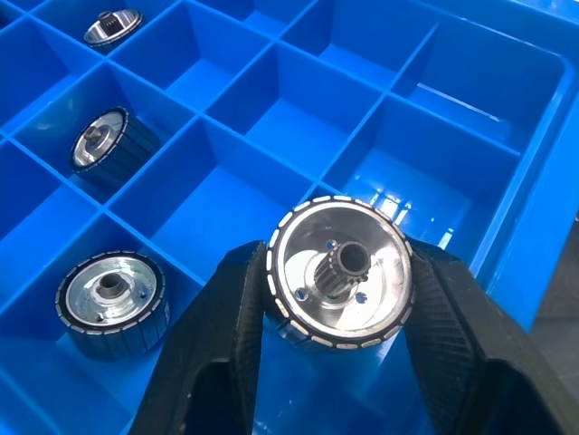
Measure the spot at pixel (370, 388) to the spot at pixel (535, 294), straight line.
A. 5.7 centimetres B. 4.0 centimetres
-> A
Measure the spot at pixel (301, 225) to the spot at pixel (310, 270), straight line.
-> 1.2 centimetres
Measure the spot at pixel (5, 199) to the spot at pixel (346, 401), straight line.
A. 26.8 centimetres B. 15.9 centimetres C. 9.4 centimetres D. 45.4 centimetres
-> B
